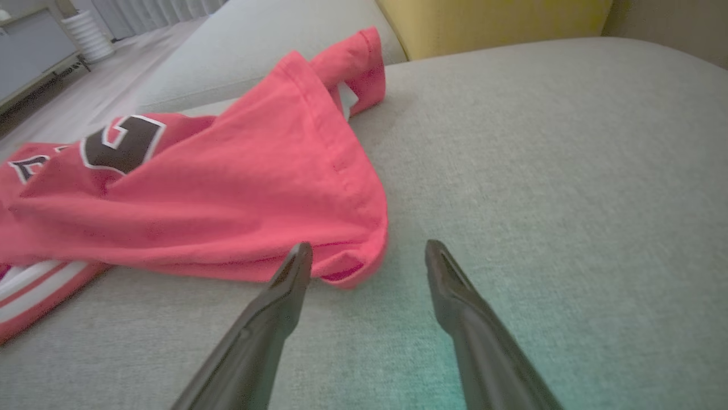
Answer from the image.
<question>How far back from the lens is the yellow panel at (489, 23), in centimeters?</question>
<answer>approximately 41.7 cm</answer>
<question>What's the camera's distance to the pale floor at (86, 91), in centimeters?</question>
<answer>approximately 189.4 cm</answer>
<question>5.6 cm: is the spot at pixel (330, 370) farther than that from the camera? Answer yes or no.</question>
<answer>yes</answer>
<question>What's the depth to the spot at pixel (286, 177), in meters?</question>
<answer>approximately 0.147 m</answer>
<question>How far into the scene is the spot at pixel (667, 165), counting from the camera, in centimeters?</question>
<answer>approximately 17.2 cm</answer>
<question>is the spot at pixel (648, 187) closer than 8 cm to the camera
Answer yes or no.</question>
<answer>no</answer>
